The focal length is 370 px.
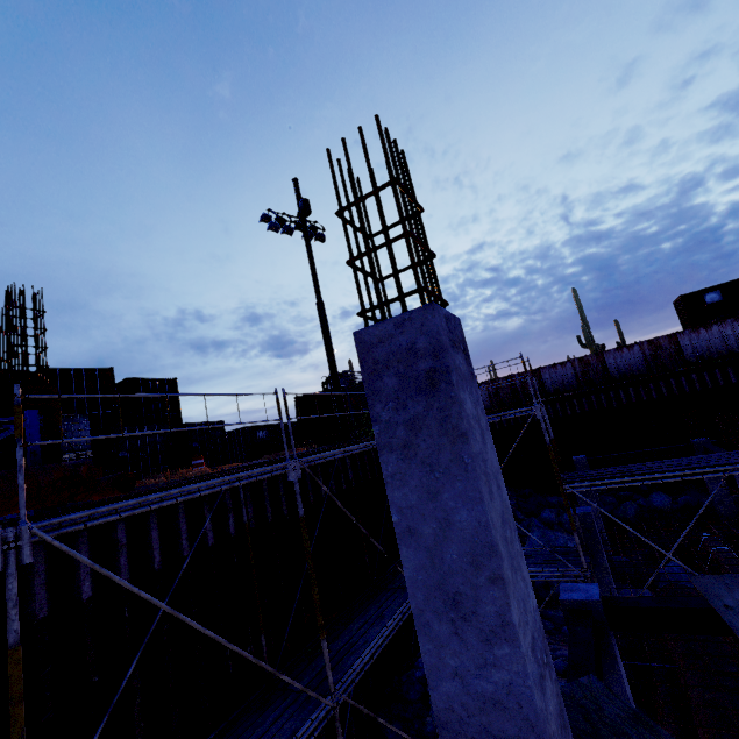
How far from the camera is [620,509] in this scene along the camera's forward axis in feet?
61.9

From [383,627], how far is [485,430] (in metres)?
7.70

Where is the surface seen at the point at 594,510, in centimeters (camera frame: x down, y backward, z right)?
(548, -1451, 875)

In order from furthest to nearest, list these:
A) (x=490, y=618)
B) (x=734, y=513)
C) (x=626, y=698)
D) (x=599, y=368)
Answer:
(x=599, y=368), (x=734, y=513), (x=626, y=698), (x=490, y=618)

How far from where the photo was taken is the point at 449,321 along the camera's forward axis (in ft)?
8.31

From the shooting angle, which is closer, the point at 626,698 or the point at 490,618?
the point at 490,618

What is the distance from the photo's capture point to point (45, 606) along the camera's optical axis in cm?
476

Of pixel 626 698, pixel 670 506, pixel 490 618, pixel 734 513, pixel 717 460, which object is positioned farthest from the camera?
pixel 670 506

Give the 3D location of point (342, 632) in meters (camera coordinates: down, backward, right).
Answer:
(5.89, -8.34, -0.59)

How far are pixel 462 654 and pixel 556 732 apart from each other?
0.66 metres

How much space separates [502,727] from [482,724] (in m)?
0.11

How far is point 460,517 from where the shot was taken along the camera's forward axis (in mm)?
2160

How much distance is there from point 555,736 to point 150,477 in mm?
14372

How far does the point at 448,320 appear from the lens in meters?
2.52

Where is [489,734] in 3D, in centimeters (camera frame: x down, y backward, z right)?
(198, -203, 65)

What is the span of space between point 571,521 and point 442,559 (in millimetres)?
8446

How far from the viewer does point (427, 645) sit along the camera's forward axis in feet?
7.27

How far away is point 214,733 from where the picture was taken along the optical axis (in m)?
5.96

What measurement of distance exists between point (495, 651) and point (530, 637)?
0.26 meters

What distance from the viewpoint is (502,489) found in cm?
252

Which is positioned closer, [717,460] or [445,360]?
[445,360]

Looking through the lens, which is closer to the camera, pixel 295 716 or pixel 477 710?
pixel 477 710

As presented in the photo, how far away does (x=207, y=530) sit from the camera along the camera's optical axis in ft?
22.6
